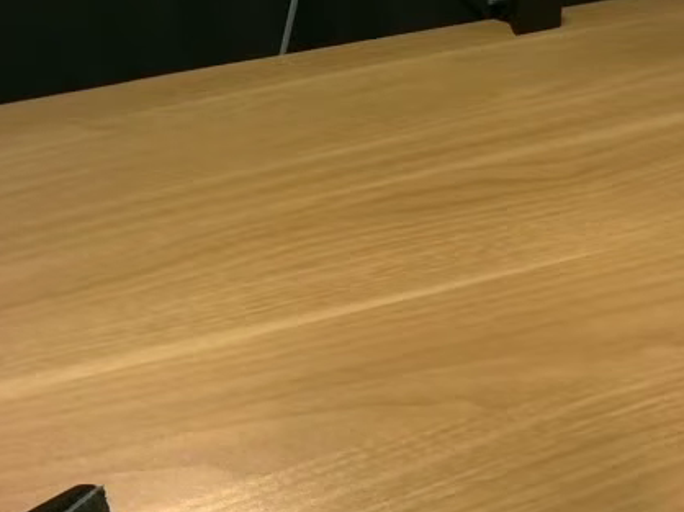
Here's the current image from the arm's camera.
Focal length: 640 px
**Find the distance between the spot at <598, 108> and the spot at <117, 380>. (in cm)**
35.6

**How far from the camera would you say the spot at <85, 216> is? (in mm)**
419

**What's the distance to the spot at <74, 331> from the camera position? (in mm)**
334

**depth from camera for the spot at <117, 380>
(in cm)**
30.2

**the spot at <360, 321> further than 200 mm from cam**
Yes.

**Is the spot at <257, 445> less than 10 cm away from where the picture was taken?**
No.

